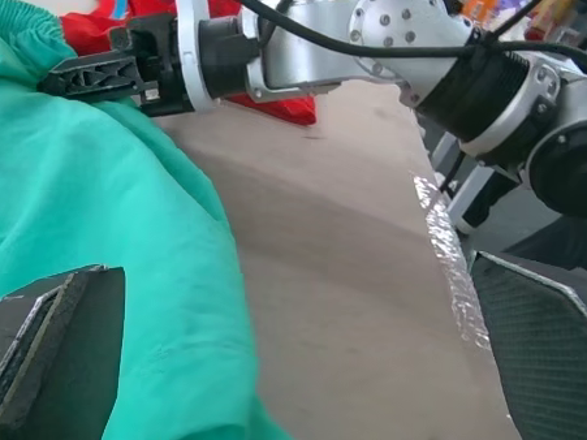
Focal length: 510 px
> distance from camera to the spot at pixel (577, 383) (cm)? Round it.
7 centimeters.
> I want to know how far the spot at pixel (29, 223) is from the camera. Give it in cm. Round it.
19 centimeters.
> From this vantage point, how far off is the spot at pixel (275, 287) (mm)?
268 millimeters.
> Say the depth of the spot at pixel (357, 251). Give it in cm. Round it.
32 centimeters.
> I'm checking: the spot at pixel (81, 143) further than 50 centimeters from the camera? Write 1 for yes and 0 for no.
0
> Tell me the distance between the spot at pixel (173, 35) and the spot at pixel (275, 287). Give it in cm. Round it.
16 centimeters.
